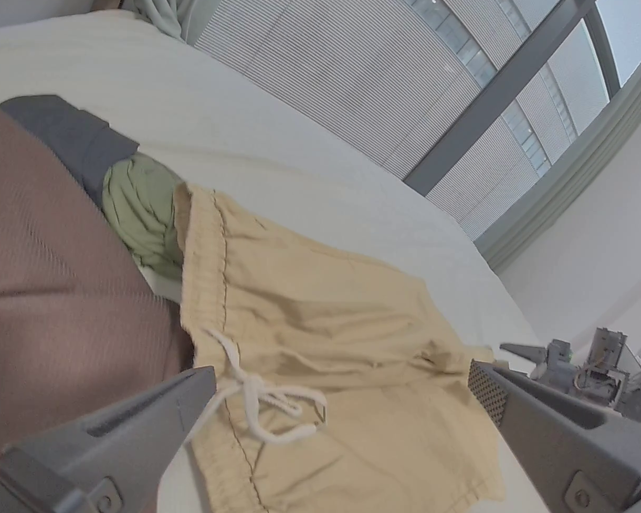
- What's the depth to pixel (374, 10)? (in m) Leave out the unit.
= 0.841
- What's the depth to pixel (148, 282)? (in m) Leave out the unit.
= 0.202
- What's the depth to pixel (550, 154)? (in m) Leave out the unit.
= 1.388
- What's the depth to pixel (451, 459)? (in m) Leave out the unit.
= 0.227
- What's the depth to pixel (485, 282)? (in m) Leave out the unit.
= 0.928
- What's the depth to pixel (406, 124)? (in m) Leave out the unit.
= 1.243
